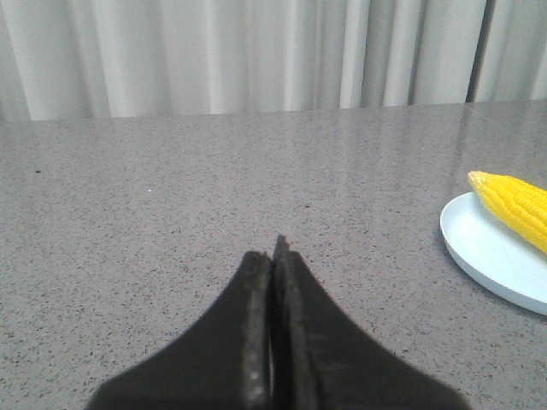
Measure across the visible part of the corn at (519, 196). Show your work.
Real size ≈ 4.4 cm
Opposite edges: (502, 220), (529, 183)
Apparent size = sqrt((529 - 502)^2 + (220 - 183)^2) = 46 px
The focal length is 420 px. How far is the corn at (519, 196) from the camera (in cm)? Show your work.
Distance = focal length * real size / apparent size = 420 * 4.4 / 46 = 40.2 cm
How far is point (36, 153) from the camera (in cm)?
60.3
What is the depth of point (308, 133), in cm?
66.7
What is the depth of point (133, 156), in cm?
59.2
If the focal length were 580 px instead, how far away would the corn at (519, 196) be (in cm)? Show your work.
Distance = focal length * real size / apparent size = 580 * 4.4 / 46 = 55.5 cm
